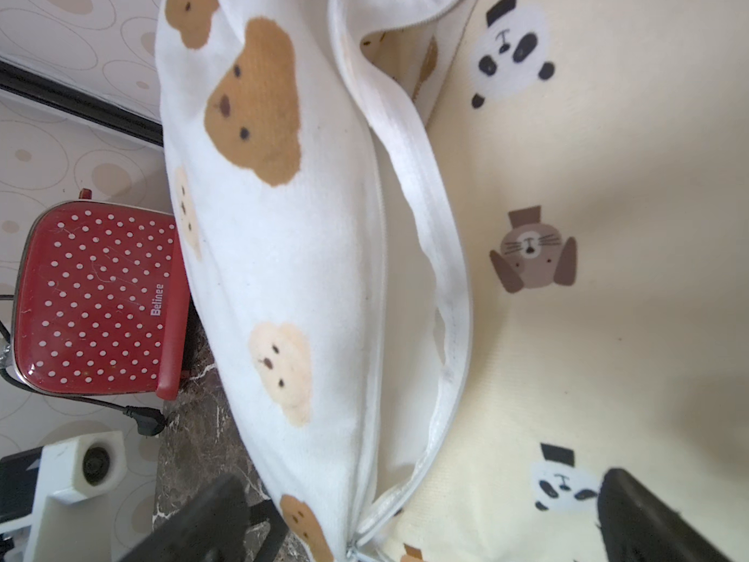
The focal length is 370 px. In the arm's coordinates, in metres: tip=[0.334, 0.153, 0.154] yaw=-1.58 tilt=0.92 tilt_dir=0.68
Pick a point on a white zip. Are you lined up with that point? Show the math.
White zip: at (413, 196)
Going straight down, the gripper lands at: (524, 450)
Gap right in the picture ≈ -0.004 m
Gap up in the picture ≈ 0.077 m
Picture right, in the arm's axes = (cos(yaw), sin(yaw)) = (cos(-1.58), sin(-1.58)) = (-0.009, -1.000)
Picture up, in the arm's axes = (-sin(yaw), cos(yaw)) = (1.000, -0.009)
Move = gap right · picture right + gap up · picture up = -0.004 · (-0.009, -1.000) + 0.077 · (1.000, -0.009) = (0.077, 0.003) m
Target = tip + move = (0.334, 0.153) + (0.077, 0.003) = (0.411, 0.156) m
Length of the move = √(0.077² + 0.003²) = 0.077 m
Lined up (within 0.02 m)? 0.077 ≥ 0.02, so no
